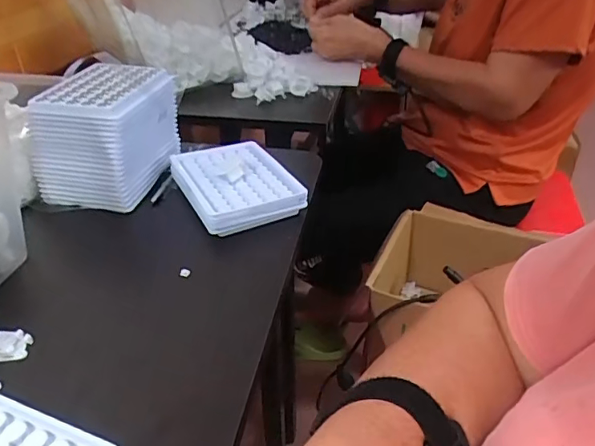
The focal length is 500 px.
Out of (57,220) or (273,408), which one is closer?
(57,220)

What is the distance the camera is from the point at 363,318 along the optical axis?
1248mm

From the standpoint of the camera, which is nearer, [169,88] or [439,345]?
[439,345]

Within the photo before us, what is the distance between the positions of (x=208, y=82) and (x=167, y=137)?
24.0 cm

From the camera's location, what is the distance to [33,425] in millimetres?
282

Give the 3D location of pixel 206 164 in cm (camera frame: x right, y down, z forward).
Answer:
(-9.2, -6.0, 51.0)

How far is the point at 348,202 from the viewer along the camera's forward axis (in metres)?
0.895

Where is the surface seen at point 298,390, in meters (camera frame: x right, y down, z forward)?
(0.003, 0.371, 1.119)

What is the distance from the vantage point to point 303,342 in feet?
3.980

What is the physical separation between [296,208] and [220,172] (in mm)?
85

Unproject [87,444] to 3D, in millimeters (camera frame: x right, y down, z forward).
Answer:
(-113, 119, 271)

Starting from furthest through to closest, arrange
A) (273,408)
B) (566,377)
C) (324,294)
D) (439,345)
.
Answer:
(324,294) → (273,408) → (439,345) → (566,377)

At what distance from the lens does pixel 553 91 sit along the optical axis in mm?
799

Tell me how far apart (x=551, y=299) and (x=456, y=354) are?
0.059 m

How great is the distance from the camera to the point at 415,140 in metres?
0.851

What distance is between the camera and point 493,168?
0.845 meters

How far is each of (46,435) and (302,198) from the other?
27.4 cm

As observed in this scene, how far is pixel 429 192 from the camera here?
0.927m

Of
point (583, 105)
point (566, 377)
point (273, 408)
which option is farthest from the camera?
point (273, 408)

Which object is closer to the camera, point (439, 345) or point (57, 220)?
point (439, 345)

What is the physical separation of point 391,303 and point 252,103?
0.327 meters

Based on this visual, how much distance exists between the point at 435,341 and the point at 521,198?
2.306 ft

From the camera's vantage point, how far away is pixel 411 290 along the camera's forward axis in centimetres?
86.1
